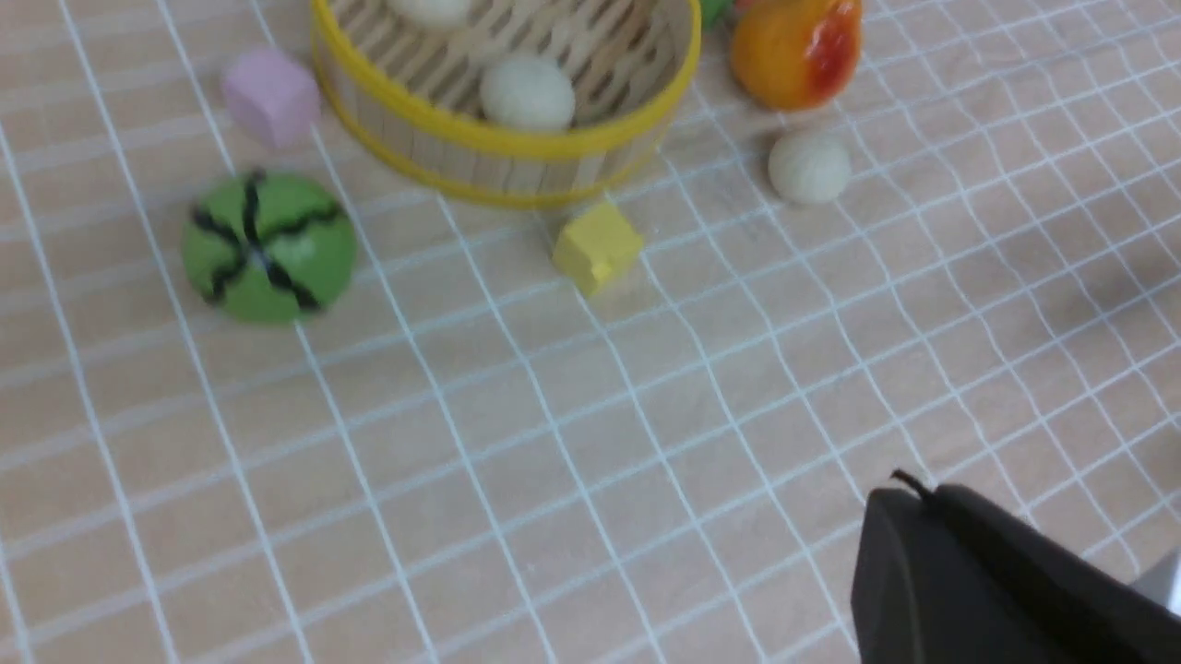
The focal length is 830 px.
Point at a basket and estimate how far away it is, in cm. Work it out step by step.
Position in the image: (445, 153)
Edges: (330, 103), (677, 103)
Span in pixels = 677 - 330 = 347 px
True span: about 18.7 cm
Depth = focal length * true span / span in pixels = 830 * 18.7 / 347 = 44.7 cm
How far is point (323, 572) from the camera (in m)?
0.376
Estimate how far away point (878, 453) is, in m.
0.484
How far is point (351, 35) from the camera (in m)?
0.450
